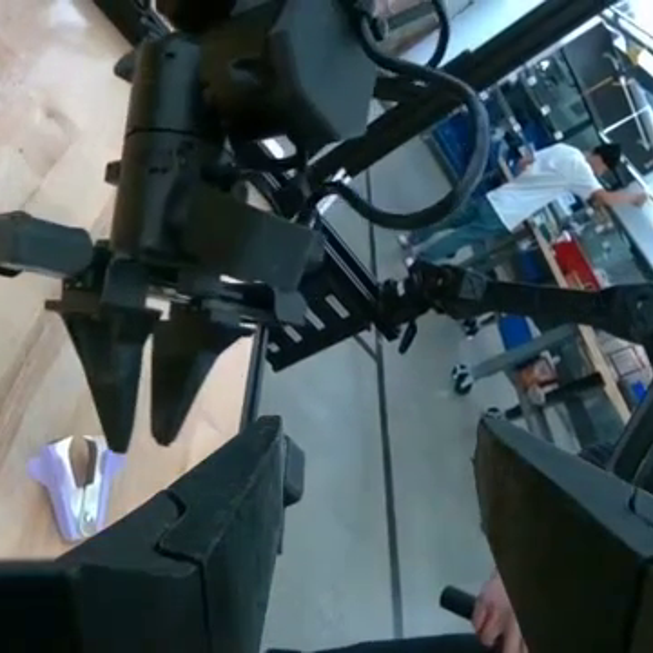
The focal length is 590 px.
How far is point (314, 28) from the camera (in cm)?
24.6
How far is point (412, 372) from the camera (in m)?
3.70
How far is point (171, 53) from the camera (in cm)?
29.1
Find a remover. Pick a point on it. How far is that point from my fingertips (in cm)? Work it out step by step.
Where the fingertips would meet: at (375, 435), depth ~ 11.0 cm
Remover: at (78, 488), depth ~ 31.4 cm
Forward = object depth - fingertip depth = 31.4 - 11.0 = 20.4 cm
Right of the fingertips ~ -14.0 cm
Down from the fingertips ~ 6.5 cm
Total distance = sqrt(forward**2 + right**2 + down**2) = sqrt(20.4**2 + (-14.0)**2 + 6.5**2) = 25.6 cm
